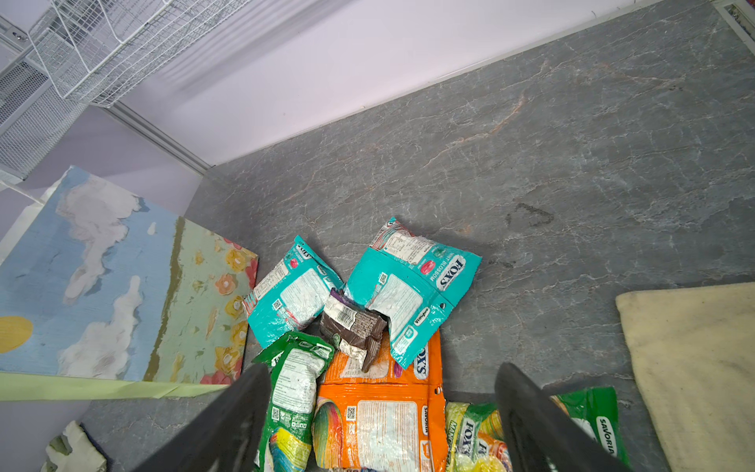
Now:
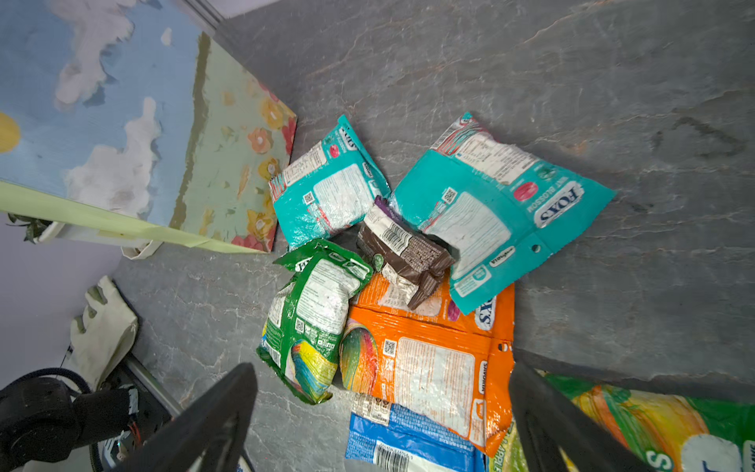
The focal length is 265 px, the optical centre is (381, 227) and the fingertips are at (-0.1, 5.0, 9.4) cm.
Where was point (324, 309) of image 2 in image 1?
[296, 391]
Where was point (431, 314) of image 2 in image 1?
[381, 375]
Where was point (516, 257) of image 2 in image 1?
[431, 314]
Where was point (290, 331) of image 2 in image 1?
[267, 423]
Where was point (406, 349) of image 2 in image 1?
[363, 410]
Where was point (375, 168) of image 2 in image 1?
[328, 268]
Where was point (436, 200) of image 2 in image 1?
[375, 283]
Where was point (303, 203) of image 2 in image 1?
[273, 309]
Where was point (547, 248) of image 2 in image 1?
[450, 304]
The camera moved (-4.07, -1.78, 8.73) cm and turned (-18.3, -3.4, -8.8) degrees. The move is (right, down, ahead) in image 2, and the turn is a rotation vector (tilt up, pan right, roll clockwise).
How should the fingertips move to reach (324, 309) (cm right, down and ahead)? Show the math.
Same point in image 1: (296, 391)
Lens distortion: small, but non-square pixels can throw off triangulation
Depth by eye ~ 25.3 cm
Right of the camera ~ -5.4 cm
Down from the camera ~ 7.3 cm
Offset = (right, down, depth) - fingertips = (-5.4, 7.3, 25.3) - (-0.1, 5.0, 9.4) = (-5.3, 2.3, 15.9) cm
Between the fingers? no
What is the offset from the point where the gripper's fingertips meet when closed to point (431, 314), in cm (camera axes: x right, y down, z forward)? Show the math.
Same point in image 1: (381, 375)
Lens distortion: small
With the camera's turn undone = (381, 375) rotated by (18.3, 3.4, 8.8) degrees = (382, 278)
Shift in x = 382 - 431 = -49 px
Pixels from centre = 382 - 381 = 1 px
Depth = (focal length * move right - pixels from centre * move ahead) / shift = (265 * (-4.07) - 1 * 8.73) / (-49) = (-1078.55 - 8.73) / (-49) = -1087.28 / (-49) = 22.2 cm
Right of the camera ~ 4.2 cm
Down from the camera ~ 6.8 cm
Offset = (right, down, depth) - fingertips = (4.2, 6.8, 22.2) - (-0.1, 5.0, 9.4) = (4.3, 1.8, 12.8) cm
Between the fingers? no
